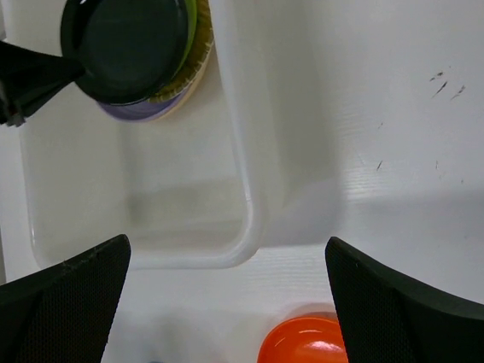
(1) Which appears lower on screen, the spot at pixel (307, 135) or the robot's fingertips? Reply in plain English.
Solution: In the picture, the robot's fingertips appear lower than the spot at pixel (307, 135).
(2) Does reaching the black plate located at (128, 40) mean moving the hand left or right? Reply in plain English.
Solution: To bring the tool in line with the black plate located at (128, 40), nudge it left.
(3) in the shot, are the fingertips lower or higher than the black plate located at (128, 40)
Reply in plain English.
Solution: The fingertips are lower in the shot.
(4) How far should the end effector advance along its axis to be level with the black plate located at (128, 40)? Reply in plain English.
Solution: Ignoring sideways offset, the black plate located at (128, 40) is ahead of the fingertips along the gripper's pointing direction by 309 mm.
